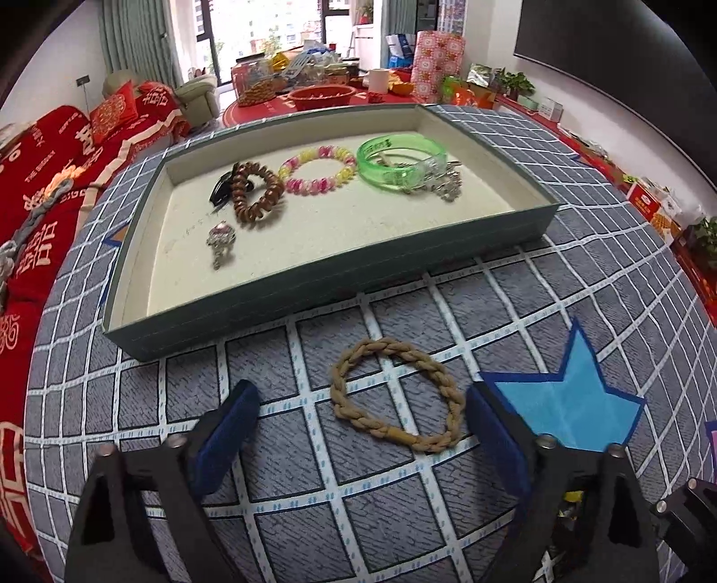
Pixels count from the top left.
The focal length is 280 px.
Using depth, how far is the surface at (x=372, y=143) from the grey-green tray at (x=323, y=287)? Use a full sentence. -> The direct distance between the surface at (x=372, y=143) and the grey-green tray at (x=323, y=287) works out to 163 mm.
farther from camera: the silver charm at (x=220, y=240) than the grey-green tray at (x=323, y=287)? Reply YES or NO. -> YES
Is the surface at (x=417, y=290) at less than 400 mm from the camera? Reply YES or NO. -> YES
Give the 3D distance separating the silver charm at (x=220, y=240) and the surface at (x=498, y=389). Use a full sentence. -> The 3D distance between the silver charm at (x=220, y=240) and the surface at (x=498, y=389) comes to 179 mm.
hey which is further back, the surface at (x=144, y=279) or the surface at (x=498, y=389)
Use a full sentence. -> Between the surface at (x=144, y=279) and the surface at (x=498, y=389), the one lying at greater depth is the surface at (x=144, y=279).
